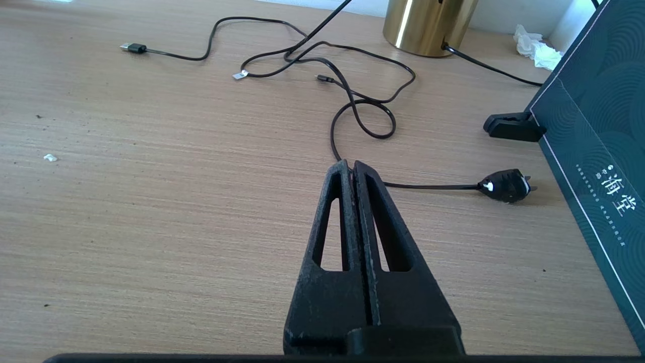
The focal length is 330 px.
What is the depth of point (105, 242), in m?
0.248
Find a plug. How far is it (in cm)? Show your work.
Pixel: (505, 185)
Edges: (484, 193), (528, 179)
Size in pixels = √((528 − 484)² + (193 − 179)²) = 46 px
Physical size ≈ 4.1 cm
Depth = focal length × physical size / size in pixels = 330 × 4.1 / 46 = 29.4 cm
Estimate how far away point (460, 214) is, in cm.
29.8
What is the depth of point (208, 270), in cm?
24.1
